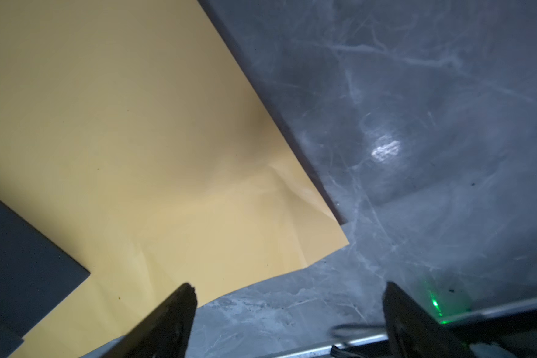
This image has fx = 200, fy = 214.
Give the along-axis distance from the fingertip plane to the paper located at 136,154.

6.1 centimetres

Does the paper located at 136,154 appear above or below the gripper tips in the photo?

Above

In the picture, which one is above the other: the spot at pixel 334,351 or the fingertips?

The fingertips

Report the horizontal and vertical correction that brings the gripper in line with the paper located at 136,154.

Left: 9.5 centimetres / up: 4.2 centimetres

